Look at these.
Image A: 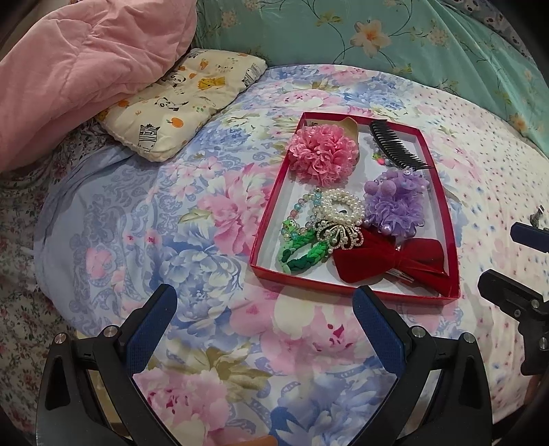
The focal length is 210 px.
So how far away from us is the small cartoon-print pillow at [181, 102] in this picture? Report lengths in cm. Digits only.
39.5

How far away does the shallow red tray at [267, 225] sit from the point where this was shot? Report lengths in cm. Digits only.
22.5

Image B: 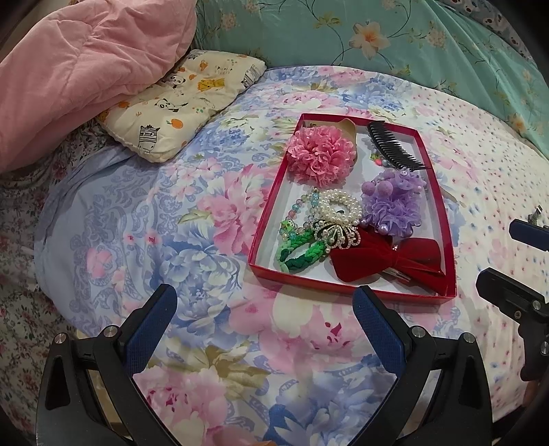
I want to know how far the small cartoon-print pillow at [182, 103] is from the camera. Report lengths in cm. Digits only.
40.0

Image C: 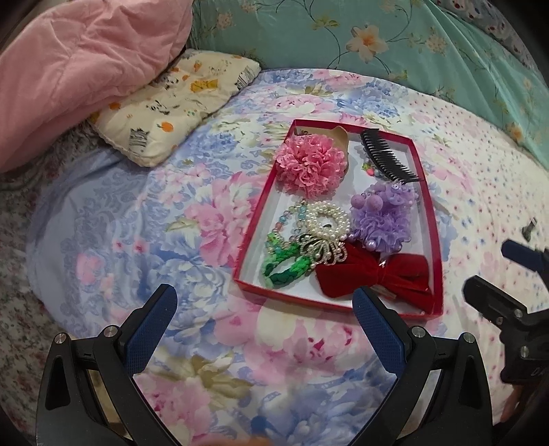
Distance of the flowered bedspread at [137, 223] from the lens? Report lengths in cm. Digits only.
26.6

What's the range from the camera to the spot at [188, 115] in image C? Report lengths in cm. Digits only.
38.5

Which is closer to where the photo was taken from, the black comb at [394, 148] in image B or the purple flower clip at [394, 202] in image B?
purple flower clip

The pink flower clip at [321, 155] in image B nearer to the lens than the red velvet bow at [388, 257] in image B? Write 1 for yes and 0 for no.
0

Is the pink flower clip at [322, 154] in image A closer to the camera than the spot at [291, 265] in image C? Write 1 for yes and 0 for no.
0

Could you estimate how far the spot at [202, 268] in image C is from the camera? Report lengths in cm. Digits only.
22.8

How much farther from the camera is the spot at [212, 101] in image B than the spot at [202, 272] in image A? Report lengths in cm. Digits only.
21.6

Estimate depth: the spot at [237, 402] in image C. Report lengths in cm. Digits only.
13.4

